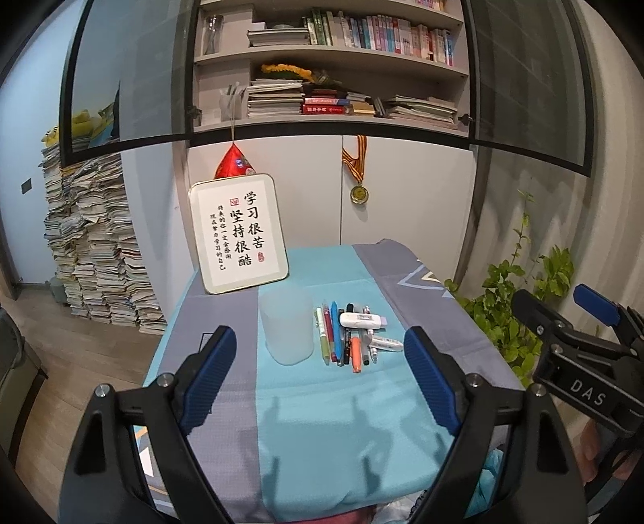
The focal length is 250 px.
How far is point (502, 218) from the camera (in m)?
0.77
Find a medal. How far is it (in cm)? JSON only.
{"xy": [356, 164], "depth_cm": 75.5}
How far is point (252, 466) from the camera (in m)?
0.20
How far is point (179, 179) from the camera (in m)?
0.68
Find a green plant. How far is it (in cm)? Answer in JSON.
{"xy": [519, 346], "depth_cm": 54.9}
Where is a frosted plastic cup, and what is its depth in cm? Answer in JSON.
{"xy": [285, 306], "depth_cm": 36.1}
